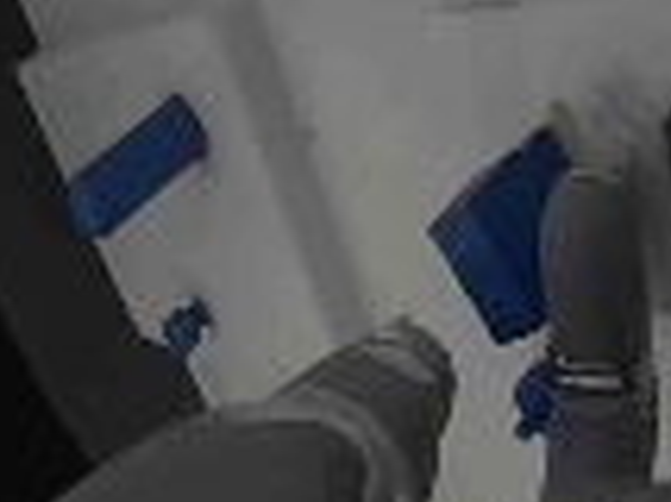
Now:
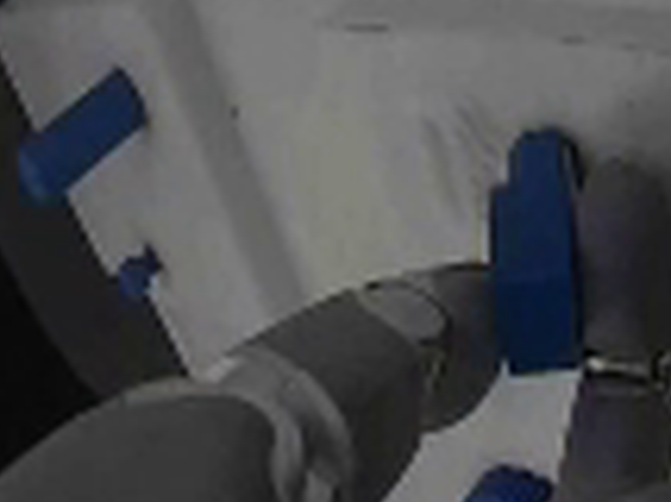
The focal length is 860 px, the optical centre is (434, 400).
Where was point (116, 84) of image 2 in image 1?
[171, 112]
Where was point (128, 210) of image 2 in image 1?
[176, 257]
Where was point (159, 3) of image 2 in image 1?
[226, 19]
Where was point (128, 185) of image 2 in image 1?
[178, 226]
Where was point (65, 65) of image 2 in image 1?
[110, 103]
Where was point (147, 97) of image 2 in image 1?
[208, 122]
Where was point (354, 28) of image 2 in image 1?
[473, 7]
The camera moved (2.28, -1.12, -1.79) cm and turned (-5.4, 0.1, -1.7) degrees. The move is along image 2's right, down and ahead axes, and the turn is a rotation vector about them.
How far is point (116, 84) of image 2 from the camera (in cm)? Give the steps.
Match in image 1: (171, 112)
Lens distortion: too large to triangulate
Depth by eye ≈ 22.2 cm
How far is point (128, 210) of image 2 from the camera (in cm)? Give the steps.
Match in image 1: (176, 257)
Lens distortion: too large to triangulate
Depth by eye ≈ 28.4 cm
